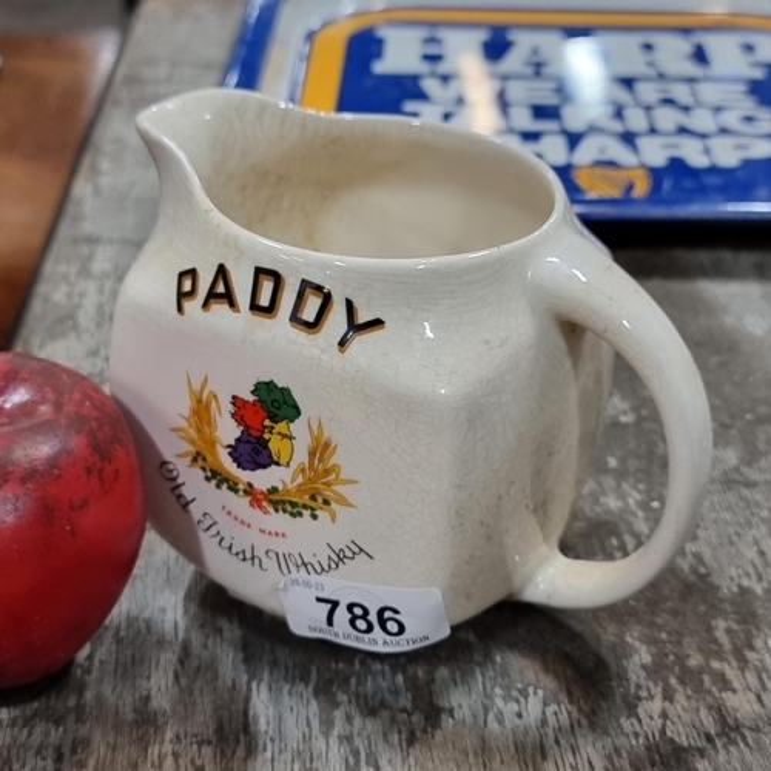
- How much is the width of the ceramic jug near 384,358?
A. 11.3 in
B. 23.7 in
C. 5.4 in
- C.
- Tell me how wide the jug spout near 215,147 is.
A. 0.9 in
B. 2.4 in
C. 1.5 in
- C.
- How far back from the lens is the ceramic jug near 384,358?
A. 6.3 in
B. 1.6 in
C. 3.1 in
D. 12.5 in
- D.
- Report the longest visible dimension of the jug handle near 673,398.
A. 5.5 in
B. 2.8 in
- B.
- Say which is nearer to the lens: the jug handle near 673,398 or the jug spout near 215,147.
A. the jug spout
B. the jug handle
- B.
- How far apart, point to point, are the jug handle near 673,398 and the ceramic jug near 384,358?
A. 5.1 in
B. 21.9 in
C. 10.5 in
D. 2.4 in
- D.
